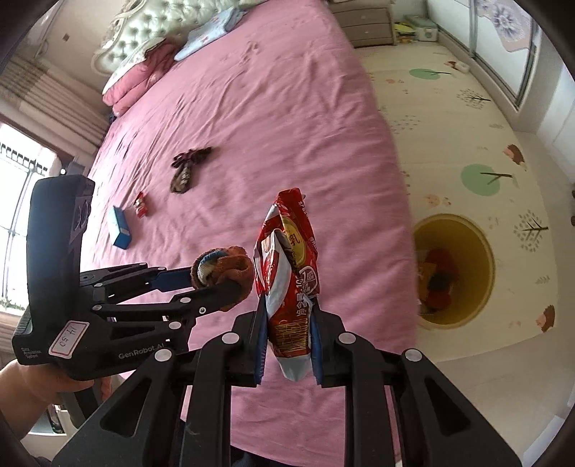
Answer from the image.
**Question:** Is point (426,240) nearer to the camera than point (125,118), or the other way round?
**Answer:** point (426,240)

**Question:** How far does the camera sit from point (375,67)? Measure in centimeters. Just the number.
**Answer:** 95.3

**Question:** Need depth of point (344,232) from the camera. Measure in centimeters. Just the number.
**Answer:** 28.4

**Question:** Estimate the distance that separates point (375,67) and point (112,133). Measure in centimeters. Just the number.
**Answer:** 196.8

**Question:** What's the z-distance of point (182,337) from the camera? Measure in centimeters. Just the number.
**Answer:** 9.6

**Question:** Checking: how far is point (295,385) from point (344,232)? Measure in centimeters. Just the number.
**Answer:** 21.2

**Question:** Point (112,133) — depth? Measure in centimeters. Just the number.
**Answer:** 120.3

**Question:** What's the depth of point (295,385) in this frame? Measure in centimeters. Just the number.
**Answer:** 24.0

